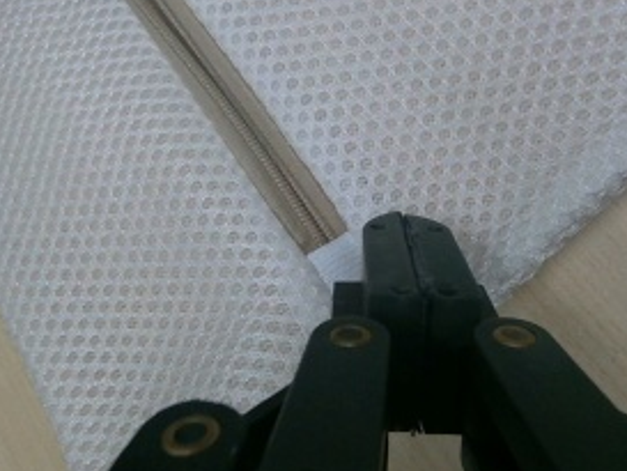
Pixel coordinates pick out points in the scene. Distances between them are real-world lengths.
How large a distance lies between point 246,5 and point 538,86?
0.245ft

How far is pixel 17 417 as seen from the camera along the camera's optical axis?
13.6cm

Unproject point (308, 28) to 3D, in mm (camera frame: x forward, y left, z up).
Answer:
(122, 1, 51)

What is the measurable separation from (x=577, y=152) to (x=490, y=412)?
0.065 metres

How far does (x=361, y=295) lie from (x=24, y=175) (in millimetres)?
106

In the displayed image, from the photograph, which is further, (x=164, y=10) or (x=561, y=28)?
(x=164, y=10)

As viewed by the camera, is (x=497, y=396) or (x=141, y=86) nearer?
(x=497, y=396)

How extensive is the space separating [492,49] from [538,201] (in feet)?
0.118

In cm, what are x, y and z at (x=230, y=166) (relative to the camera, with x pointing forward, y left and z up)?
(12.3, 2.0, 1.7)

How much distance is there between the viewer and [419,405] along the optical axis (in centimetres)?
7.4

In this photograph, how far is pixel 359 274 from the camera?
9.6cm

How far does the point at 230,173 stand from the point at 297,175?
0.67 inches

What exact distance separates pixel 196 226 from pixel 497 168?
2.83 inches

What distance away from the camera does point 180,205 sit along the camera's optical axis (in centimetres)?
12.6

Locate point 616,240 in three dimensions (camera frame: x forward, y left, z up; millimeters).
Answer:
(100, -64, -1)

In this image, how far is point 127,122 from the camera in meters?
0.133

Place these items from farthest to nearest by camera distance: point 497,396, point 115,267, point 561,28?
point 115,267 → point 561,28 → point 497,396

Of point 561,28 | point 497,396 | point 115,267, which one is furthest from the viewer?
point 115,267

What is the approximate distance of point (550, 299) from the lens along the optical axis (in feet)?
0.335

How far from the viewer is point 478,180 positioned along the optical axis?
4.19 inches

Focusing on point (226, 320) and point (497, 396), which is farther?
point (226, 320)

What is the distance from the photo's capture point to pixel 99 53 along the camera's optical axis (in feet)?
0.456

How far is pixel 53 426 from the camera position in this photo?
13.2cm
